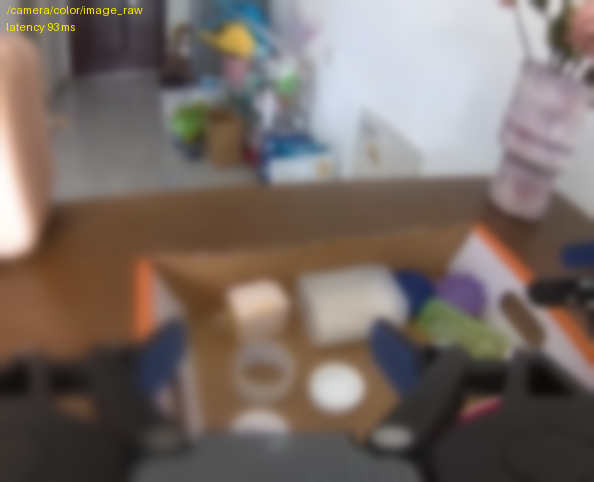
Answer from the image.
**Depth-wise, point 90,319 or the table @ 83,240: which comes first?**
Point 90,319.

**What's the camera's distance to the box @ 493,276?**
357 mm.

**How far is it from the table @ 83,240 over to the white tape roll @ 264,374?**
265 mm.

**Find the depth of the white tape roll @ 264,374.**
294 mm.

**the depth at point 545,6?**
335 mm.

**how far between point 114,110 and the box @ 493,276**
3303 mm.

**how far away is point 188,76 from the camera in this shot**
3309 mm.

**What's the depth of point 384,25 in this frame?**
1243 mm.

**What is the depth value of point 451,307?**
332 mm.

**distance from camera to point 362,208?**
522 mm.

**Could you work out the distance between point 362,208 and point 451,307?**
223 mm.

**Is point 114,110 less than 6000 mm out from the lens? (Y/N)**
Y.

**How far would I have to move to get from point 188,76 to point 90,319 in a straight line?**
3489 mm.

